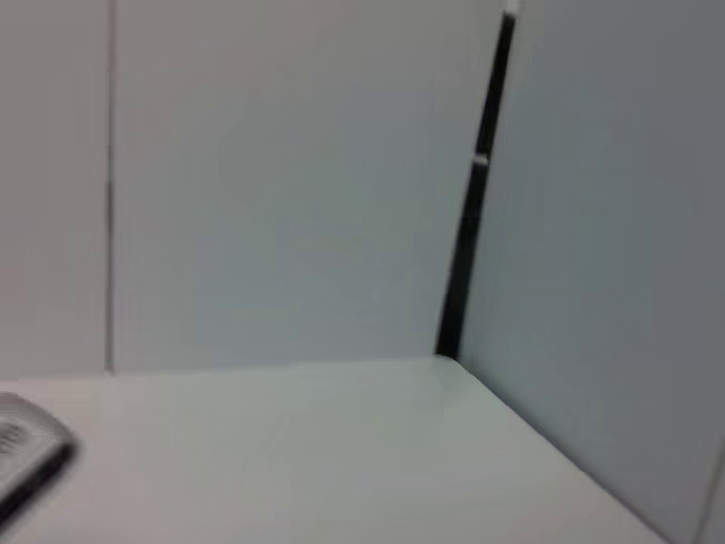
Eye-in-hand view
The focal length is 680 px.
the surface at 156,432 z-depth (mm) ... 656
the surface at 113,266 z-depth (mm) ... 702
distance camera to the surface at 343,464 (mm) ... 646
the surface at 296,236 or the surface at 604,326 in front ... surface at 604,326
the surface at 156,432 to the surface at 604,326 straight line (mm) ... 438
